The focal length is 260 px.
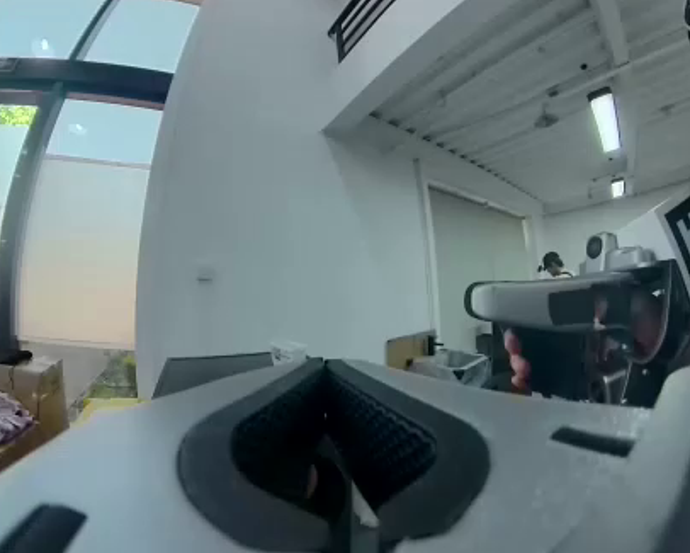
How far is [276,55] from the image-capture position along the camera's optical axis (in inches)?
60.53

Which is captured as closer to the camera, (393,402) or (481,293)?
(393,402)

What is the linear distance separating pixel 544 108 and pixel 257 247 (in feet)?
7.262

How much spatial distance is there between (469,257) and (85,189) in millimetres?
3813

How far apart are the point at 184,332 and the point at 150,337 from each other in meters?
0.183

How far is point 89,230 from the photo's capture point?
3.761 ft

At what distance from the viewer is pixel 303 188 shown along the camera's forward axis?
166.3cm

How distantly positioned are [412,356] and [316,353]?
0.892 meters

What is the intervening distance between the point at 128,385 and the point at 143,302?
749mm

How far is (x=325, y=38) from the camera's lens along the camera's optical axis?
5.990 ft

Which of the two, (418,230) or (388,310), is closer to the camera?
(388,310)

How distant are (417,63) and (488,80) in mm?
712

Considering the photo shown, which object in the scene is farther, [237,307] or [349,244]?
[349,244]

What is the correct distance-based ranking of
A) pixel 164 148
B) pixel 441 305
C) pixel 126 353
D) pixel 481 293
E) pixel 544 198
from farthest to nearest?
pixel 544 198 > pixel 441 305 > pixel 126 353 > pixel 164 148 > pixel 481 293

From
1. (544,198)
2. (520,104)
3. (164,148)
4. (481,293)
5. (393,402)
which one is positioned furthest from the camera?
(544,198)

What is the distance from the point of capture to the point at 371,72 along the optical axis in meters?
1.313

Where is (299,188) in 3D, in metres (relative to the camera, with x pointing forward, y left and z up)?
(1.649, 0.303, 0.600)

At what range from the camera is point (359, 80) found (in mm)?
1407

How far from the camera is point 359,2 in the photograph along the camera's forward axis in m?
1.530

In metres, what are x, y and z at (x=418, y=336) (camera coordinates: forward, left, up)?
(2.209, -0.636, -0.520)

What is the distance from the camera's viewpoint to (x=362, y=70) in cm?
136.6

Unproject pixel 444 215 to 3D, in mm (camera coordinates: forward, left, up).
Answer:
(2829, -1157, 679)

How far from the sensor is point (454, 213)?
2.963 meters
